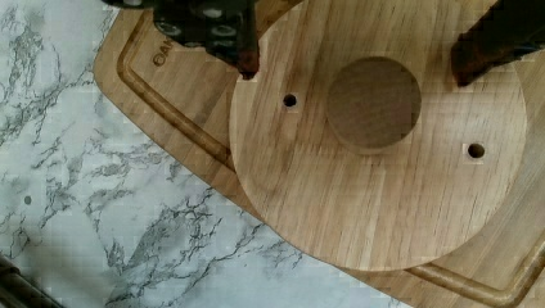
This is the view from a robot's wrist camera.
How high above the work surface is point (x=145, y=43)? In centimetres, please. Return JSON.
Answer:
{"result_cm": 1.9}
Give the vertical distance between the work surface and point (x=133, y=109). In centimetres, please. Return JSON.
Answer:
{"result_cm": 2.0}
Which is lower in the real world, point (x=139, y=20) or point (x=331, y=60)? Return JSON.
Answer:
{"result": "point (x=139, y=20)"}
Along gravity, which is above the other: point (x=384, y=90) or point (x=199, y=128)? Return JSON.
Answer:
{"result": "point (x=384, y=90)"}
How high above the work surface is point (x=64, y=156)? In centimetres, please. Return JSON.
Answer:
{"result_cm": 0.0}
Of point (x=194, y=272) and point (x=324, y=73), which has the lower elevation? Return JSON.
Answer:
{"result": "point (x=194, y=272)"}
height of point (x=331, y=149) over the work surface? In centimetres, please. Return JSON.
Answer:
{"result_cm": 4.7}
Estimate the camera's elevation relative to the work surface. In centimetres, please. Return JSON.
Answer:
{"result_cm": 24.0}
